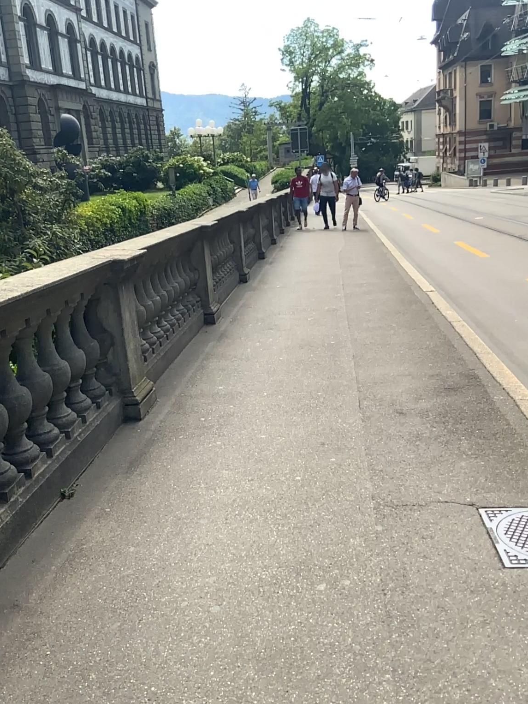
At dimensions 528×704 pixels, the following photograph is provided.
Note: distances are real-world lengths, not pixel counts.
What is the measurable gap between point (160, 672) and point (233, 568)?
70 centimetres

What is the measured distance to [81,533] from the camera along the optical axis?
133 inches

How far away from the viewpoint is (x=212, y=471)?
4.10 meters

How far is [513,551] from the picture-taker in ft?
10.1

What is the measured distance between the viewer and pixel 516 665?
2361mm

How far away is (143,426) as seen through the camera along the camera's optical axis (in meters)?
4.78

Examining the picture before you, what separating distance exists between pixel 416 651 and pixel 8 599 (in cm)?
153

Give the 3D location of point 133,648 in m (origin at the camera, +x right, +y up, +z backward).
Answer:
(-0.45, -1.02, -2.53)

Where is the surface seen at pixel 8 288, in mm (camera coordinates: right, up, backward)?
(-1140, 283, -3273)

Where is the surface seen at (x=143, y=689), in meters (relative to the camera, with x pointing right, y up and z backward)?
(-0.38, -1.07, -2.31)

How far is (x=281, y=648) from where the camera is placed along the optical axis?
2.51 m

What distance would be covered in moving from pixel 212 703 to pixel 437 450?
93.9 inches

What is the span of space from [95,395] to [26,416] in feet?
3.27

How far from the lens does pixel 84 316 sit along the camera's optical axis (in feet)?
13.5

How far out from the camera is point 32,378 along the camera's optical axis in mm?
3434

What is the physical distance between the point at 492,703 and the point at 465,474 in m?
1.79

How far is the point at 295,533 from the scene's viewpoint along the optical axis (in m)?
3.35

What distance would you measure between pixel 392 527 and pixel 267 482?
812 mm
